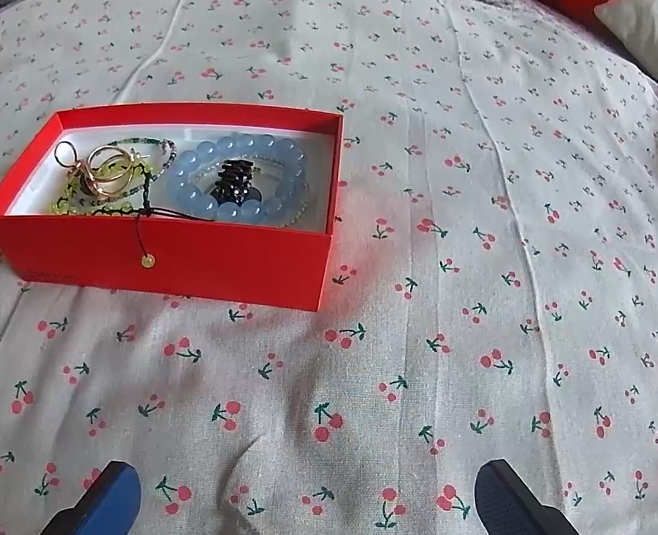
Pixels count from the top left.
Query: Looking at this photo, what's the depth of the point at (215, 457)?
Result: 15 cm
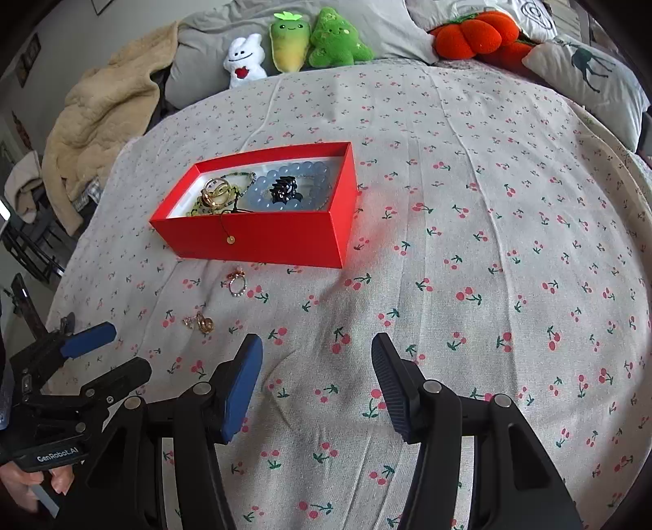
Query: Looking at this photo, what's the depth of the point at (181, 401)?
Result: 7 cm
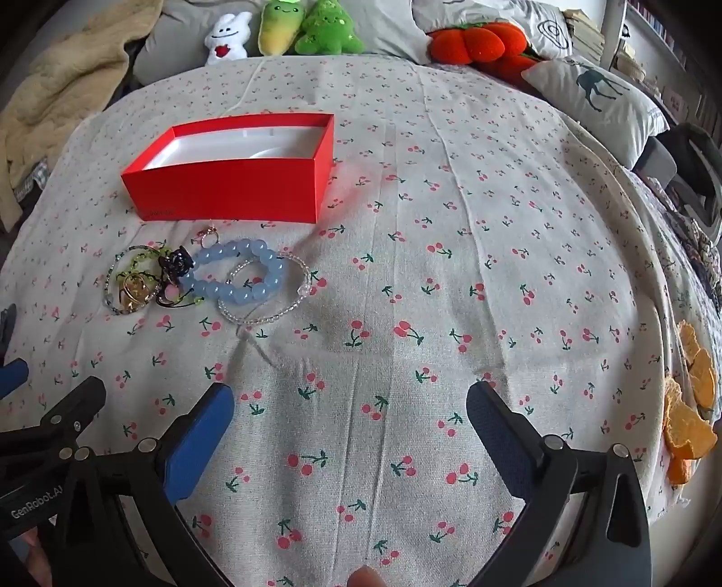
Query: Looking at this photo, what's the depth of the point at (535, 336)?
Result: 16 cm
